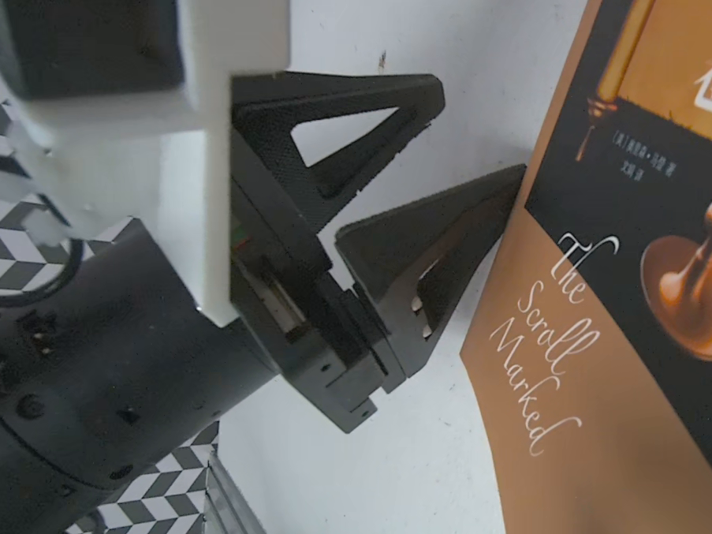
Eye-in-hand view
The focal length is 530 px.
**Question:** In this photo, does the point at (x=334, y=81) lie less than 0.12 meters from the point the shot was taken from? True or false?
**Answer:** false

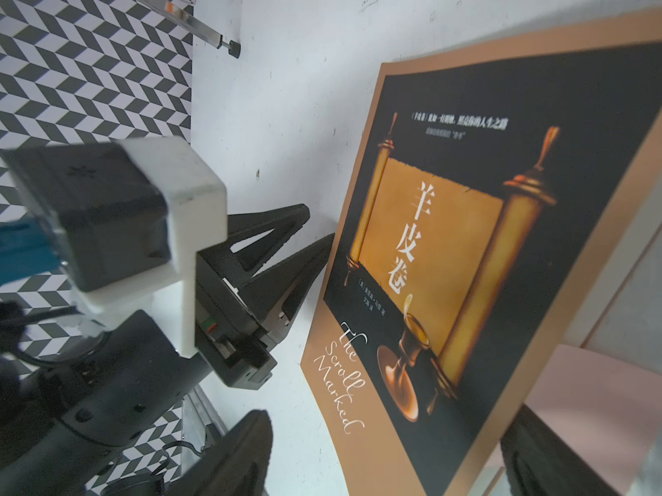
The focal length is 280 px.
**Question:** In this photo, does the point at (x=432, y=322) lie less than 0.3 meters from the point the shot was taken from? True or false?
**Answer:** true

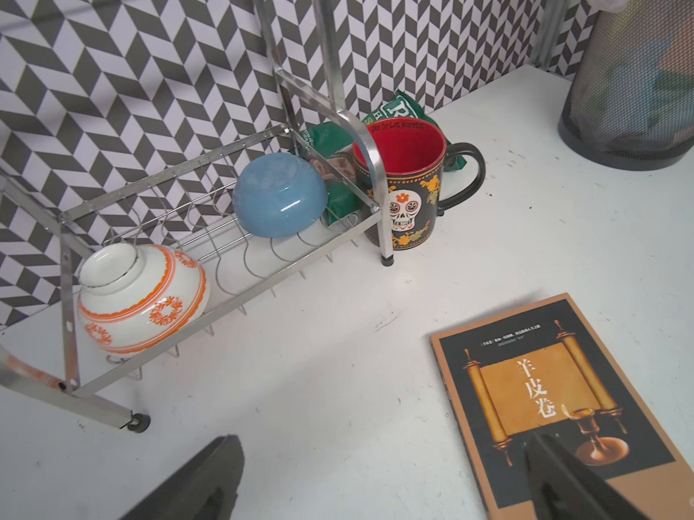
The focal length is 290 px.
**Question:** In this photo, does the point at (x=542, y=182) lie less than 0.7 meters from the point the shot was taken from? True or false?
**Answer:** true

